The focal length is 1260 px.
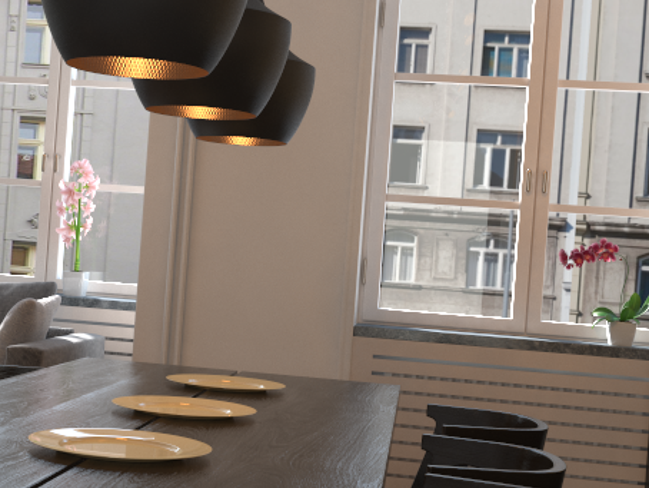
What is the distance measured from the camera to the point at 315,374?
536cm

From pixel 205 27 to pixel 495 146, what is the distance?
54230 millimetres

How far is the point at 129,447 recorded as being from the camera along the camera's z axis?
246 cm

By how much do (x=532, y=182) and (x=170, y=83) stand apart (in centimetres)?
290

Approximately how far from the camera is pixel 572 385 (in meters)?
5.27

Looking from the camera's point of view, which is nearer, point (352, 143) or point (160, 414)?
point (160, 414)

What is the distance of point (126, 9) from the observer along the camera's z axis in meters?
2.20

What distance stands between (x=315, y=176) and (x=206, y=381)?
5.64ft

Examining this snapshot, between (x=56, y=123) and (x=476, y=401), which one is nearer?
(x=476, y=401)

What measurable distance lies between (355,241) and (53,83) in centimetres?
204

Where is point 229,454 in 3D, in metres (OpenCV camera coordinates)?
(-0.19, 0.42, 2.49)

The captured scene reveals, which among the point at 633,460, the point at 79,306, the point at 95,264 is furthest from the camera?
the point at 95,264

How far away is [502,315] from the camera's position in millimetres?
55127

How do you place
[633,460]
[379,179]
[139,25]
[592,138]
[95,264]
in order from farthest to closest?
[95,264], [592,138], [379,179], [633,460], [139,25]

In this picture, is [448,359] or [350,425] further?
[448,359]

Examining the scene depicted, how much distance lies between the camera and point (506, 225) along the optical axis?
2183 inches

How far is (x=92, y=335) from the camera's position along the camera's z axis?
5.77 metres

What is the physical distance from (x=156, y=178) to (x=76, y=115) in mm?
56910

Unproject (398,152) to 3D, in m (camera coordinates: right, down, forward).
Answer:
(3.19, -4.04, 56.67)

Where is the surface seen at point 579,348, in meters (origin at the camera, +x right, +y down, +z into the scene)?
(1.03, 0.42, 5.28)

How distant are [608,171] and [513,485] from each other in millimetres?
51284

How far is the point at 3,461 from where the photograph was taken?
7.17 feet

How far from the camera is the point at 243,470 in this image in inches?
91.5
